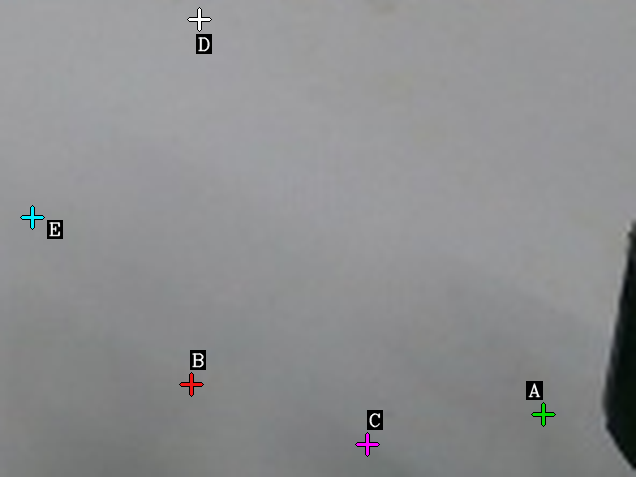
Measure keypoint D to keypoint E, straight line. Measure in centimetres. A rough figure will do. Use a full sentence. In the real scene, keypoint D and keypoint E are separated by 5 cm, point to point.
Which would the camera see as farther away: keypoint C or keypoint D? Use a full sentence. Between keypoint C and keypoint D, the one lying at greater depth is keypoint D.
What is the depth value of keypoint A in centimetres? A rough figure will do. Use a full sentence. By my estimate, keypoint A is 14 cm from the camera.
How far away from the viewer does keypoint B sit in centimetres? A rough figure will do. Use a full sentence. The distance from the camera to keypoint B is 13 cm.
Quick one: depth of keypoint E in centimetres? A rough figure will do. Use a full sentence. The camera is separated from keypoint E by 14 cm.
